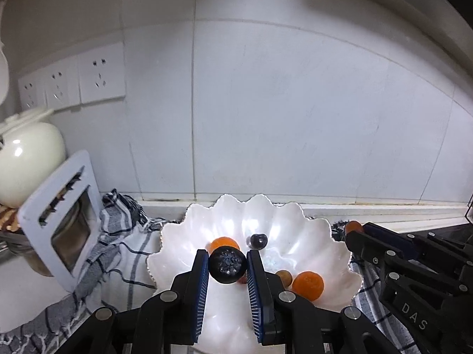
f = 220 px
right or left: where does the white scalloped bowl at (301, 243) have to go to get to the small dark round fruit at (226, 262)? left
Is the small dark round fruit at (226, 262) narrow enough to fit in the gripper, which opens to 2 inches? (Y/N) Y
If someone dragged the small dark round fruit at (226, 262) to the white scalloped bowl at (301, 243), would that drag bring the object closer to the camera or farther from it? farther
